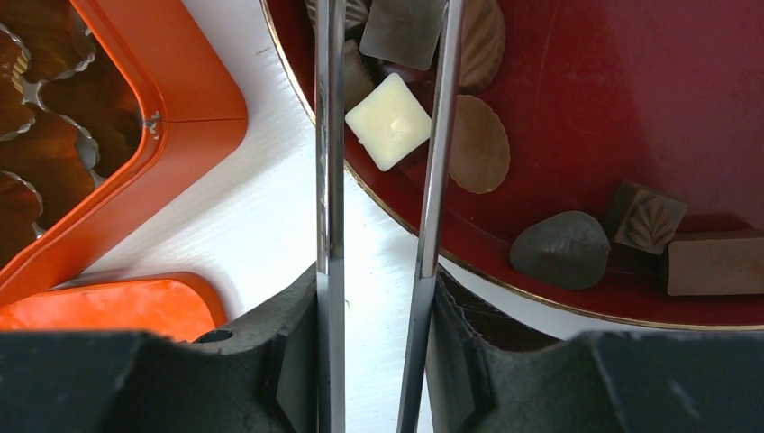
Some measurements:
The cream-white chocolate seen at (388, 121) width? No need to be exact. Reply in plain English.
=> The cream-white chocolate seen at (388, 121) has a width of 3 cm.
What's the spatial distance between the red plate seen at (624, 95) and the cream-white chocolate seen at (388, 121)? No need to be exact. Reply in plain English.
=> The straight-line distance between the red plate seen at (624, 95) and the cream-white chocolate seen at (388, 121) is 9 cm.
